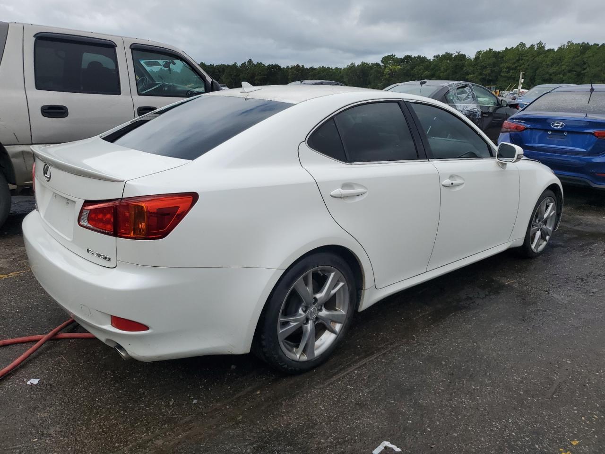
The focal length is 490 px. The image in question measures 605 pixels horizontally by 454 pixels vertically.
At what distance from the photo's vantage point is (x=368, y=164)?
2.85 m

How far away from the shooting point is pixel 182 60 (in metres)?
5.99

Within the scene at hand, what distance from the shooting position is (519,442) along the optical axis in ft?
7.29

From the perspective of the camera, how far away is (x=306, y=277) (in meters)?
2.54

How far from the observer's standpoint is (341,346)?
299 centimetres

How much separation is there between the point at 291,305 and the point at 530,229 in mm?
2787

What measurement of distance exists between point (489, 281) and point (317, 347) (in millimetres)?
2020

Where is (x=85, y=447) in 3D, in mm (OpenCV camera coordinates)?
(-937, 953, 2111)

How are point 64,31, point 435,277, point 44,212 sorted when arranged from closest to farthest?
point 44,212 < point 435,277 < point 64,31

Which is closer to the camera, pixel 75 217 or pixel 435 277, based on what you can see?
pixel 75 217

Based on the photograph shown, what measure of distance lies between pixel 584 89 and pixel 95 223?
23.7 ft

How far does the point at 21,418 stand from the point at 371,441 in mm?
1625

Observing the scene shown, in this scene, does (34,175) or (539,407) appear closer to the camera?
(539,407)

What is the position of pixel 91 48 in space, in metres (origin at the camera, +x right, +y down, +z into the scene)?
(-2.24, -1.89, 5.19)

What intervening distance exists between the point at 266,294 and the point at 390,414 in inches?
33.3

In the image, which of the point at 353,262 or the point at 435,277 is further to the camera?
the point at 435,277

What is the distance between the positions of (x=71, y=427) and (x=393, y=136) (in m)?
2.38

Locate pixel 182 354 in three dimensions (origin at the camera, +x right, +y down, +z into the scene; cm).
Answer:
(-55, 59, 225)

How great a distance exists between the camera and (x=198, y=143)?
252cm

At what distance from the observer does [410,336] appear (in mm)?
3137

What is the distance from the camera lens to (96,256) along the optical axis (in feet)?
7.27

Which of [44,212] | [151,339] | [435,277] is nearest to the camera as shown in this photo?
[151,339]

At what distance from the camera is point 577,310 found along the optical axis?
3.59 m
